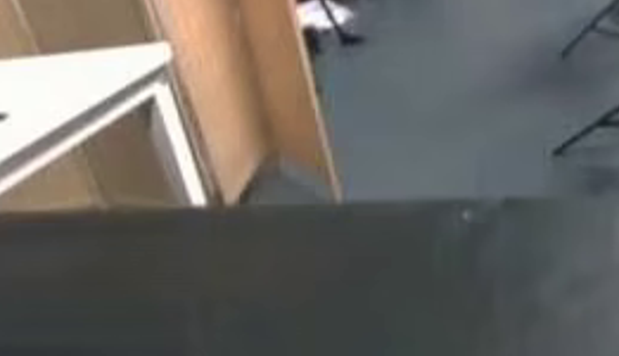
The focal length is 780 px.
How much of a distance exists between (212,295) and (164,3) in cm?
173.5

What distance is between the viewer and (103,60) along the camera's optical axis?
4.587 ft

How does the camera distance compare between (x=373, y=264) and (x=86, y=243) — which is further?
(x=86, y=243)

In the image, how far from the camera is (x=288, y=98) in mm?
2469

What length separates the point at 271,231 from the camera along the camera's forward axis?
64.0cm

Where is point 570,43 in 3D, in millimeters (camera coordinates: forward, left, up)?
(3370, -1163, 604)

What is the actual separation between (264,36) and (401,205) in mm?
1896

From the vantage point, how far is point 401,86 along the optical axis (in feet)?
11.380

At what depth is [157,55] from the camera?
54.38 inches

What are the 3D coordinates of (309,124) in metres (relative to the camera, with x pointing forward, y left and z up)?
(2.412, -0.010, 0.159)

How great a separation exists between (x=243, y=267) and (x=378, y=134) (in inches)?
96.58

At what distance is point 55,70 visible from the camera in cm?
140.6

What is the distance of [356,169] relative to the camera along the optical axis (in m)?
2.769

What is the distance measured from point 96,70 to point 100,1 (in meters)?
0.925

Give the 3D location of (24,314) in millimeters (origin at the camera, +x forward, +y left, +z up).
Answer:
(625, 205, -102)

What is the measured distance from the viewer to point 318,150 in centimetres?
242.1

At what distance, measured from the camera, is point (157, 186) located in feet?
7.839

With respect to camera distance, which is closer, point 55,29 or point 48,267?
point 48,267

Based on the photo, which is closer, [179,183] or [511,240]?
[511,240]

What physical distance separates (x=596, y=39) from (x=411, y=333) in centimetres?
329.9

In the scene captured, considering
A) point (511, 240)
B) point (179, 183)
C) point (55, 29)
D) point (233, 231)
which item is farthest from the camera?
point (55, 29)

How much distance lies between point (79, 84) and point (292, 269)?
0.823 meters

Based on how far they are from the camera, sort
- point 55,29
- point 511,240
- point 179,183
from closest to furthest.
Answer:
1. point 511,240
2. point 179,183
3. point 55,29
